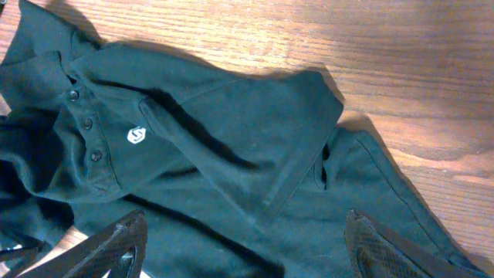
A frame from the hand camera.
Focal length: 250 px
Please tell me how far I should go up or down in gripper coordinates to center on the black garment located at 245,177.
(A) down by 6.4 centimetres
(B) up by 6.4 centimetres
(A)
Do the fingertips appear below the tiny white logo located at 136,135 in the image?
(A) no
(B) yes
(B)
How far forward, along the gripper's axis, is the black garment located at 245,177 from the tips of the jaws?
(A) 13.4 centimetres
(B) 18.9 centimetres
(A)
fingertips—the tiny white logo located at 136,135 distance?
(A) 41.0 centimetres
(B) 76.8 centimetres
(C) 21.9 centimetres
(C)
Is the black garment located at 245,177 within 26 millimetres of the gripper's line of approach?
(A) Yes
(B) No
(B)
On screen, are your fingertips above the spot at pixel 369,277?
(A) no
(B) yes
(B)
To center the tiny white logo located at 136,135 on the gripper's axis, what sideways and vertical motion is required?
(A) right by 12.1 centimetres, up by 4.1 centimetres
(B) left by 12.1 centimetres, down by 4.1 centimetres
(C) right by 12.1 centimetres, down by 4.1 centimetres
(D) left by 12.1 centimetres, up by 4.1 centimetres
(B)
